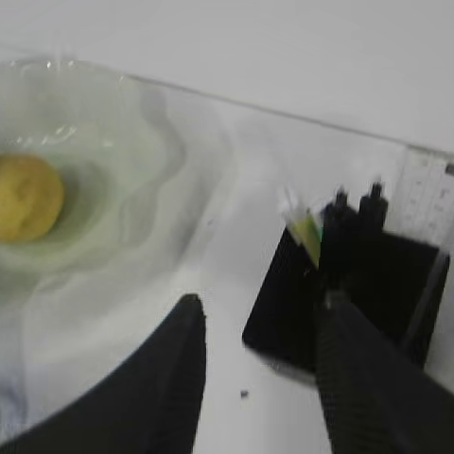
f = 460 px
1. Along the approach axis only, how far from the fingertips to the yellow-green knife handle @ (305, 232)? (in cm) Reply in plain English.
Roughly 8.6 centimeters.
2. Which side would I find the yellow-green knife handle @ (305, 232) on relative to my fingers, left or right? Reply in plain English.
Right.
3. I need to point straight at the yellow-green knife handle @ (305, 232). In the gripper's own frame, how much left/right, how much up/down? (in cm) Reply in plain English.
Move the gripper 2.3 centimeters to the right and 2.3 centimeters down.
